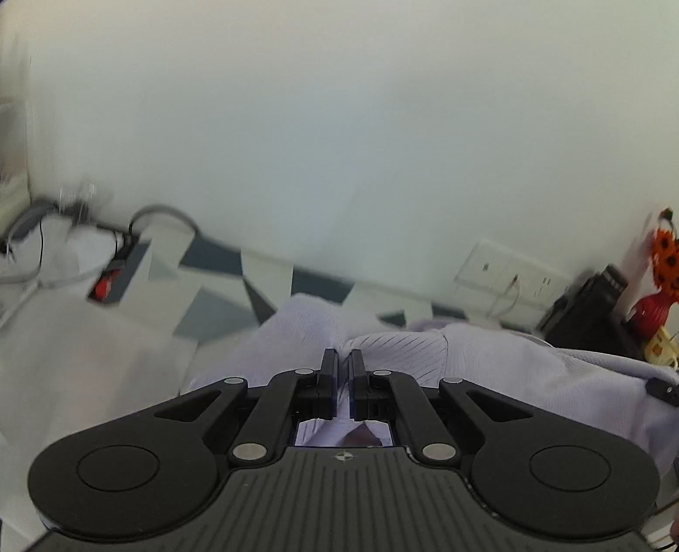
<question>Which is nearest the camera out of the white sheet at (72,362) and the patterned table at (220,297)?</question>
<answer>white sheet</answer>
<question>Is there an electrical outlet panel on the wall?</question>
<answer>Yes, a white outlet panel is mounted on the wall.</answer>
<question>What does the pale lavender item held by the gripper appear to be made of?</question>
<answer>It appears to be made of a soft, ribbed fabric.</answer>
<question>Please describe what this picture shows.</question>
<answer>The picture shows a dark gripper holding a pale lavender cloth over a surface with a geometric pattern, with a plain pale wall behind it, cables on the left, and red and orange decorative items on the right.</answer>
